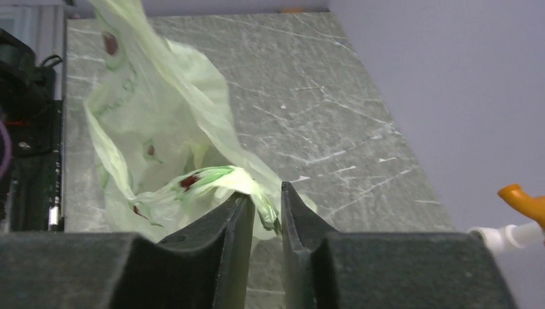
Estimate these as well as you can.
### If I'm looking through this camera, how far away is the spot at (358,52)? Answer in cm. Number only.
78.7

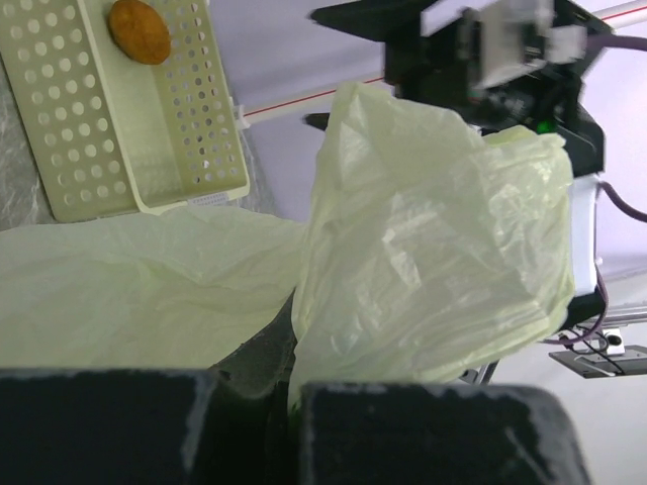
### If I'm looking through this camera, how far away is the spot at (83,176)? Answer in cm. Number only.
31.8

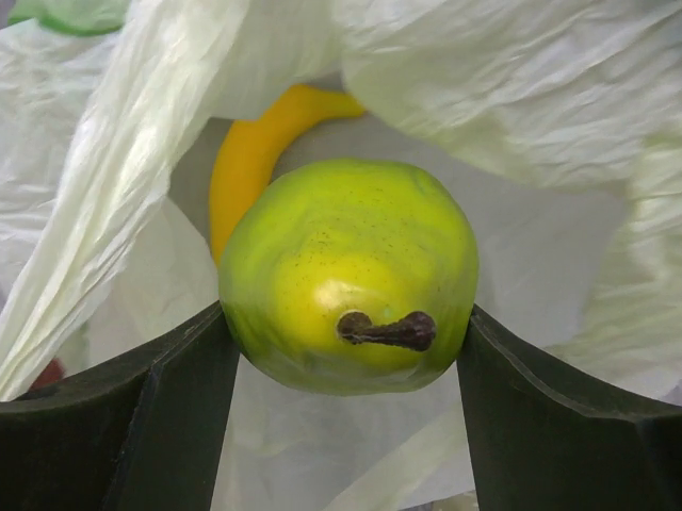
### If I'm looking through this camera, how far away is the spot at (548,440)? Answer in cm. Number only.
7.2

